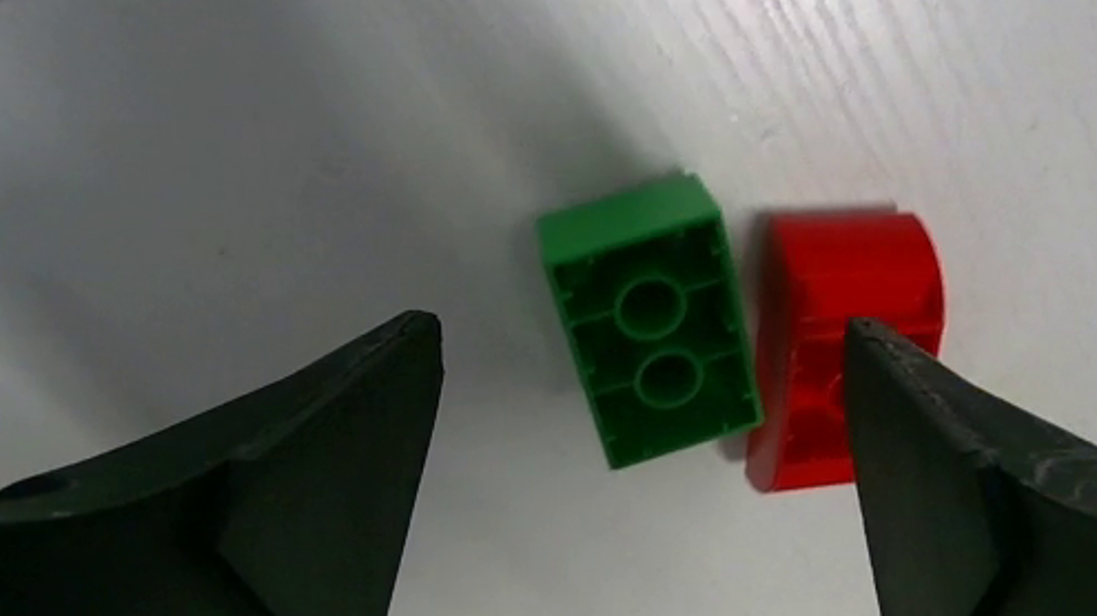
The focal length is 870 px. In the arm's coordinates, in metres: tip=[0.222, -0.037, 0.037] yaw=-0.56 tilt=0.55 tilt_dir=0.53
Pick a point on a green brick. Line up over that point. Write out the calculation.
Green brick: pixel (637, 262)
Spot straight below the gripper: (628, 316)
Offset right in the picture ≈ 0.003 m
Offset up in the picture ≈ 0.008 m
Picture right, in the arm's axes = (cos(yaw), sin(yaw)) = (cos(-0.56), sin(-0.56)) = (0.847, -0.531)
Picture up, in the arm's axes = (-sin(yaw), cos(yaw)) = (0.531, 0.847)
Move = offset right × picture right + offset up × picture up = 0.003 × (0.847, -0.531) + 0.008 × (0.531, 0.847) = (0.007, 0.005) m
Target = tip + move = (0.222, -0.037) + (0.007, 0.005) = (0.229, -0.032) m
Distance to move = √(0.007² + 0.005²) = 0.009 m
Lined up already (within 0.02 m)? 0.009 < 0.02, so yes
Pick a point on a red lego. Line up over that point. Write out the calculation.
Red lego: pixel (834, 267)
Spot straight below the gripper: (628, 316)
Offset right in the picture ≈ 0.042 m
Offset up in the picture ≈ 0.003 m
Picture right, in the arm's axes = (cos(yaw), sin(yaw)) = (cos(-0.56), sin(-0.56)) = (0.847, -0.531)
Picture up, in the arm's axes = (-sin(yaw), cos(yaw)) = (0.531, 0.847)
Move = offset right × picture right + offset up × picture up = 0.042 × (0.847, -0.531) + 0.003 × (0.531, 0.847) = (0.037, -0.020) m
Target = tip + move = (0.222, -0.037) + (0.037, -0.020) = (0.259, -0.057) m
Distance to move = √(0.037² + (-0.020)²) = 0.042 m
Lined up already (within 0.02 m)? 0.042 ≥ 0.02, so no
